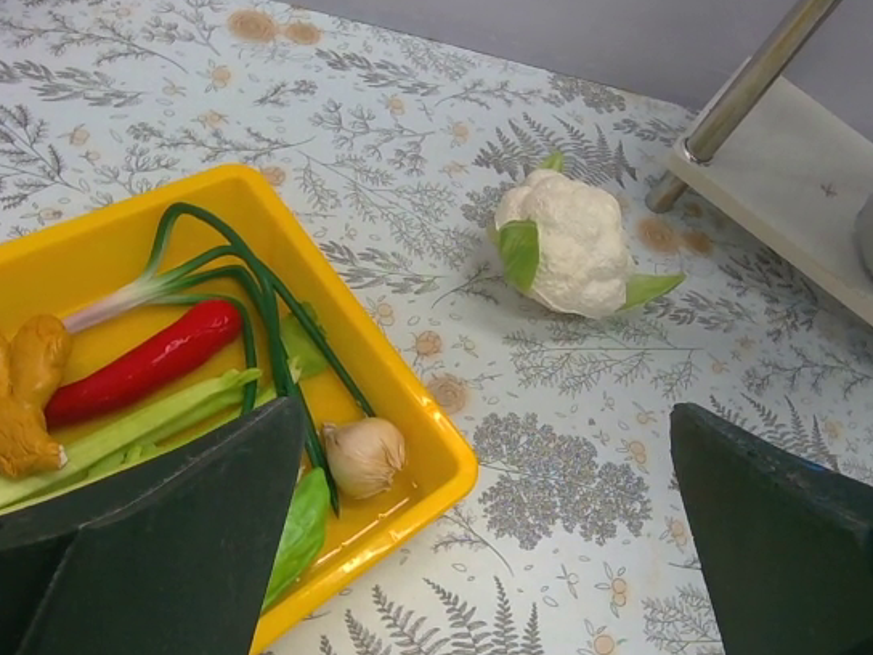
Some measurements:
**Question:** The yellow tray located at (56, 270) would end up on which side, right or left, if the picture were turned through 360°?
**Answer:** Left

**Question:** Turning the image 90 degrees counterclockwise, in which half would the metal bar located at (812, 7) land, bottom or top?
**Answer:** Top

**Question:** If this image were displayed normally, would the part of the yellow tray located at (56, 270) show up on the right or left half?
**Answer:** Left

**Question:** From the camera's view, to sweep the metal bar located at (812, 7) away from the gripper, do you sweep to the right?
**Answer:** Yes

